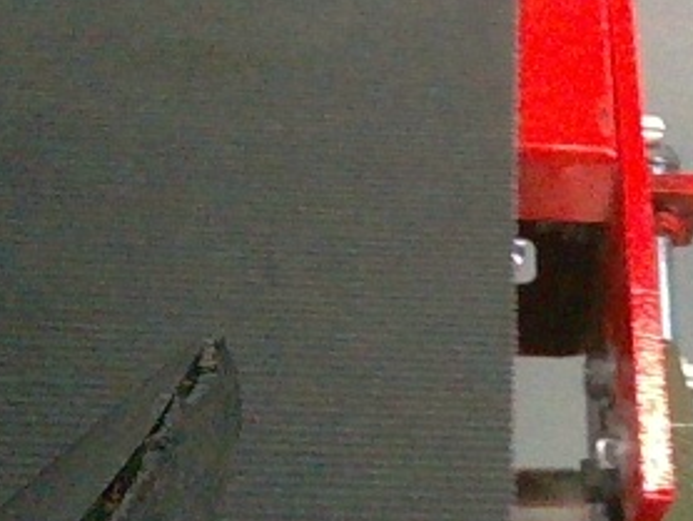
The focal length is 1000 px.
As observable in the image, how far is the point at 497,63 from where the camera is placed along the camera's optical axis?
0.311 meters

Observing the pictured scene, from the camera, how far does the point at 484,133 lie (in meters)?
0.293

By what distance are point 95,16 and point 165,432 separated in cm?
26.7

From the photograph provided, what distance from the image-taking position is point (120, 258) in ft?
0.906

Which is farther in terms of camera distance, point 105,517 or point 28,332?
point 28,332

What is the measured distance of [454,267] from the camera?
0.880 feet

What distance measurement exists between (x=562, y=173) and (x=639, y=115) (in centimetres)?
2.9

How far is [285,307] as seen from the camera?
0.265m

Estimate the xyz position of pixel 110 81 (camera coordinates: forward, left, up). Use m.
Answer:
(0.314, 0.069, 0.054)

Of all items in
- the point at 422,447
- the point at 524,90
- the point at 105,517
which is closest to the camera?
the point at 105,517

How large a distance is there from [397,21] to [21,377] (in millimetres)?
153

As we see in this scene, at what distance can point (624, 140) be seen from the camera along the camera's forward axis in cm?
29.3

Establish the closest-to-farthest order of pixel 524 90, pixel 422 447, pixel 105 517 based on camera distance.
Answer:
pixel 105 517, pixel 422 447, pixel 524 90

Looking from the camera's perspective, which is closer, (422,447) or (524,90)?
(422,447)

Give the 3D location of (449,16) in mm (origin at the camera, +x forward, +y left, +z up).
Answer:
(325, -33, 80)

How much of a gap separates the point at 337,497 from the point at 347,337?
4.0 centimetres

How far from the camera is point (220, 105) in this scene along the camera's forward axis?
30.5 cm

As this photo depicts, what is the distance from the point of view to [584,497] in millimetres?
254

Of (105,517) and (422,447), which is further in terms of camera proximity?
(422,447)

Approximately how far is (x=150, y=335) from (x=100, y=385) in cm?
1.6

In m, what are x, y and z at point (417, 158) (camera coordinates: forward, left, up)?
(0.290, -0.020, 0.029)

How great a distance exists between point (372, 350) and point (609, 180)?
0.089 m

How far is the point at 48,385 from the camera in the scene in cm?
25.9
